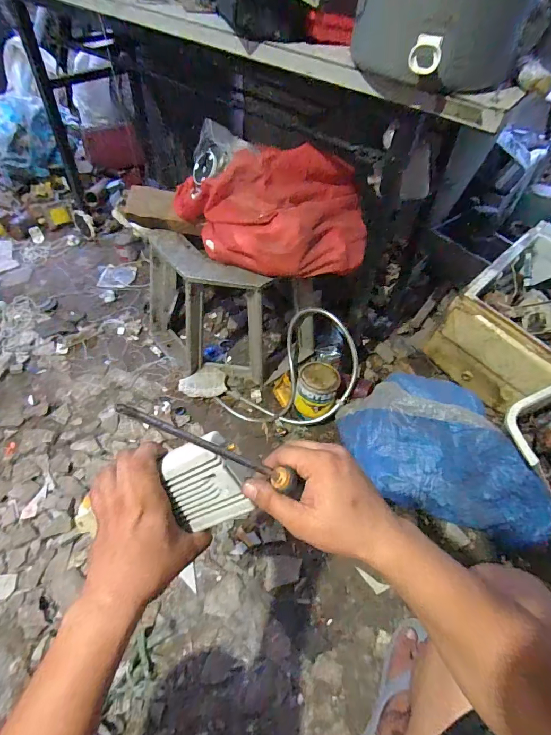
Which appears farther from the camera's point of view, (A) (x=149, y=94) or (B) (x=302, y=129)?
(A) (x=149, y=94)

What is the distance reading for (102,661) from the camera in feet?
0.900

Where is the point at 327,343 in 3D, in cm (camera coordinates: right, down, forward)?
(15.6, -7.1, 114.0)

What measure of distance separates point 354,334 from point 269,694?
2.866 ft

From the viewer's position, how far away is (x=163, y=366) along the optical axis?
1078 mm

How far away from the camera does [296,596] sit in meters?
0.743

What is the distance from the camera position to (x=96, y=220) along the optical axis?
139.2 cm

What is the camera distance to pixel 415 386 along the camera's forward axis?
2.767 feet

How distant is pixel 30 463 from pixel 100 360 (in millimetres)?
332

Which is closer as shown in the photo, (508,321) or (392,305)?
(508,321)

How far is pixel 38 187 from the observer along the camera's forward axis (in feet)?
4.900

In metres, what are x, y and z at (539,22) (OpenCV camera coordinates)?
(0.464, -0.606, 0.663)

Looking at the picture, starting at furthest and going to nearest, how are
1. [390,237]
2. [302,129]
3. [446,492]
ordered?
[390,237], [302,129], [446,492]

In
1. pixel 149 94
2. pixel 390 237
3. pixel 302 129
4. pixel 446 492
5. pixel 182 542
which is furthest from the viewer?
pixel 149 94

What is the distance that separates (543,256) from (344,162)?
0.690 m

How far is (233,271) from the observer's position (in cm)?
83.9

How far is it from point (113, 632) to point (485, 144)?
56.51 inches

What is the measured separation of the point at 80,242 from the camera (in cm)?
140.3

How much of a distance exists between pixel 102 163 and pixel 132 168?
0.383ft

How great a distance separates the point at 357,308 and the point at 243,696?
0.954 m

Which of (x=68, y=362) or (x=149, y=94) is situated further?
(x=149, y=94)

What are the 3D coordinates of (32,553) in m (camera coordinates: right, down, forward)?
(-0.492, 0.375, 0.762)

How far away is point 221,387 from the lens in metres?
1.028
